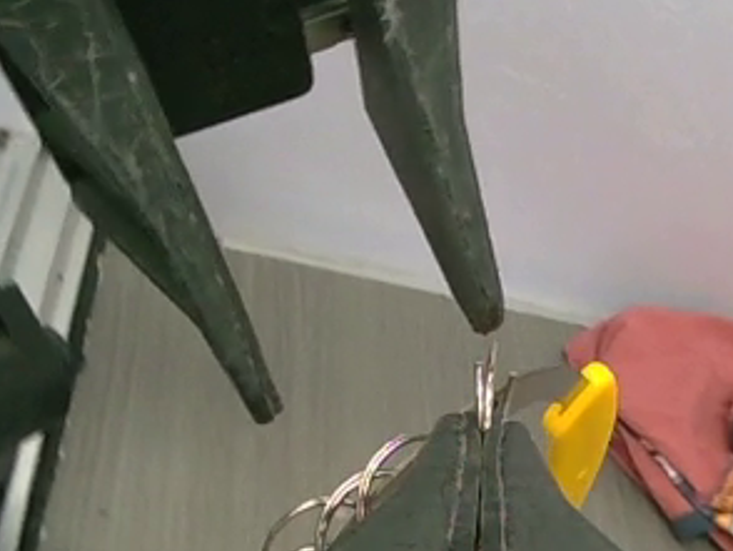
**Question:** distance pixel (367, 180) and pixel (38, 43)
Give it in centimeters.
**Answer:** about 62.0 centimeters

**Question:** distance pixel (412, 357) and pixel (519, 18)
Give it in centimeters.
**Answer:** about 25.5 centimeters

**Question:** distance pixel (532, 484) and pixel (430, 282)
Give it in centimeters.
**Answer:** about 69.6 centimeters

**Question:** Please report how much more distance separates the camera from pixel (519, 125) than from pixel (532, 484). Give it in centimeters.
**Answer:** about 64.1 centimeters

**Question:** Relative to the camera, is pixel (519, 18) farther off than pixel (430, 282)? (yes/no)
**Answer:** no

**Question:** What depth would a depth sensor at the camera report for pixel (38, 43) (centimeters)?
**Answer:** about 16.5 centimeters

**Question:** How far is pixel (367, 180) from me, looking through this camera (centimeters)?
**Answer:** about 78.2 centimeters

